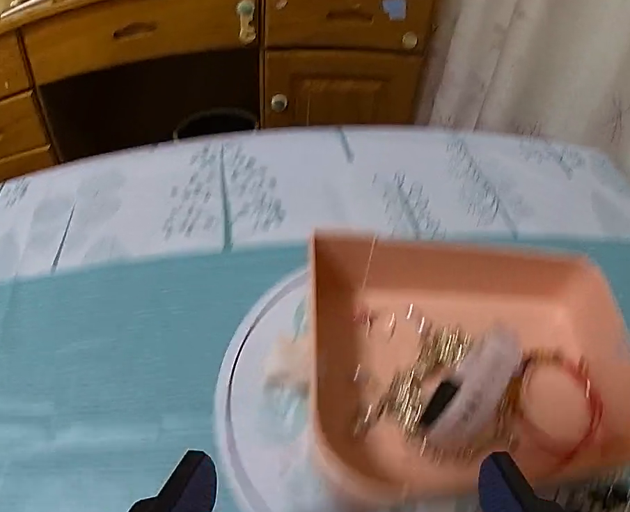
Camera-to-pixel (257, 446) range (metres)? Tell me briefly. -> About 0.191m from the camera.
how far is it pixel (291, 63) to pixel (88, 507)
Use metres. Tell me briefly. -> approx 0.850m
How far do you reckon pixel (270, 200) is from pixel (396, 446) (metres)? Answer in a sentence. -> I'd say 0.191m.
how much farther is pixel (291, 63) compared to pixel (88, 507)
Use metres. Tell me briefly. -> Around 0.668m, I think.
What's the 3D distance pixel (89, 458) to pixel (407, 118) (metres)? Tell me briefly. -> About 0.947m, straight-line.
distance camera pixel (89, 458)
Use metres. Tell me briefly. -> Estimated at 0.181m.
